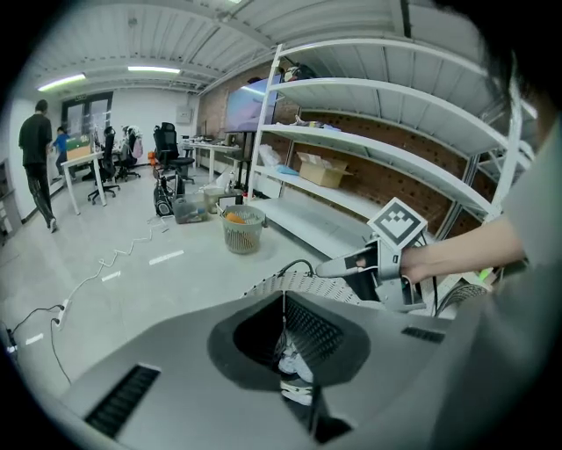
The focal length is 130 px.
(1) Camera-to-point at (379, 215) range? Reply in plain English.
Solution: Estimated at 17.7 centimetres.
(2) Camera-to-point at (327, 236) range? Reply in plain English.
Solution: Estimated at 126.2 centimetres.
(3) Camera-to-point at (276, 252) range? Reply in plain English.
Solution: Estimated at 116.3 centimetres.
